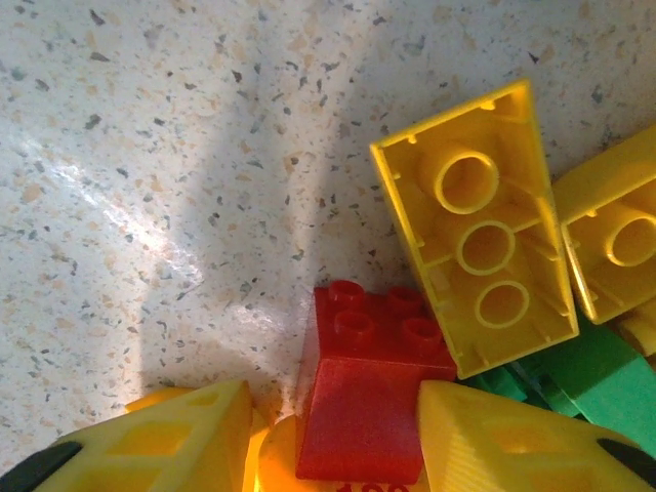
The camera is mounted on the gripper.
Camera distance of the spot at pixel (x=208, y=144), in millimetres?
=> approximately 97 millimetres
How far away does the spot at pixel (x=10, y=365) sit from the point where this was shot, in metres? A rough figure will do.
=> approximately 0.12 metres
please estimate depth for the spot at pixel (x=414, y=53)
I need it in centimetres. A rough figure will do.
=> approximately 9 centimetres
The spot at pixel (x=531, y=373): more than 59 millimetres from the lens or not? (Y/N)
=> Y
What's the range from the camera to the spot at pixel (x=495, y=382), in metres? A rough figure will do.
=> approximately 0.10 metres
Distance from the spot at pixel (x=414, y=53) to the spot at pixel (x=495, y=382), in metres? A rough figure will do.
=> approximately 0.08 metres
